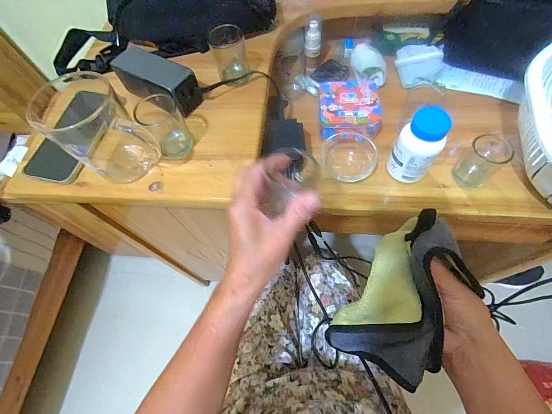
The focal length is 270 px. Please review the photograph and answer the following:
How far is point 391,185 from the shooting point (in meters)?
0.445

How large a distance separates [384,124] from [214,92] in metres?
0.308

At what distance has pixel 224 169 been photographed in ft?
1.199

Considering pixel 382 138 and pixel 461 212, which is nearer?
pixel 461 212

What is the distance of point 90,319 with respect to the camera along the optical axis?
1.050m

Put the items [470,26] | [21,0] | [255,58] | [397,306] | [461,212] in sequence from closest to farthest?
[397,306], [461,212], [255,58], [470,26], [21,0]

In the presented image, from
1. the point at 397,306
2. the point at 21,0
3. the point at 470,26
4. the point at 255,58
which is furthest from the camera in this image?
the point at 21,0

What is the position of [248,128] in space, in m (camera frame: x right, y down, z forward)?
(-0.040, -0.114, 0.395)

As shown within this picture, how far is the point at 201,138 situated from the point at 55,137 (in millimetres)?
165

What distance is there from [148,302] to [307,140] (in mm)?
1013

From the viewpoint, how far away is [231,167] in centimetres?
36.6

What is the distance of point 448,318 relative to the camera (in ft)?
0.883

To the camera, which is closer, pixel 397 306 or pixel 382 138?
pixel 397 306

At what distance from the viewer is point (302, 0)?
1.745 feet

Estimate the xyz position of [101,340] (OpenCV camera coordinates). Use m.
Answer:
(-0.659, 0.501, 1.031)

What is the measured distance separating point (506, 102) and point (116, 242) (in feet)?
4.170

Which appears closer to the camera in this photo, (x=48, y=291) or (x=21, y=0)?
(x=21, y=0)

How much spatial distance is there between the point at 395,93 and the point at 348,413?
53.1 cm

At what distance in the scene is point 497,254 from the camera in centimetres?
76.7

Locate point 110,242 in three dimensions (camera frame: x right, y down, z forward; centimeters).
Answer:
(-66.2, 14.1, 109.2)

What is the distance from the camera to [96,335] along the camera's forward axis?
1.027 metres

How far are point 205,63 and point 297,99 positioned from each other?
187 millimetres

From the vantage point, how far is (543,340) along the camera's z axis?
101.0 centimetres
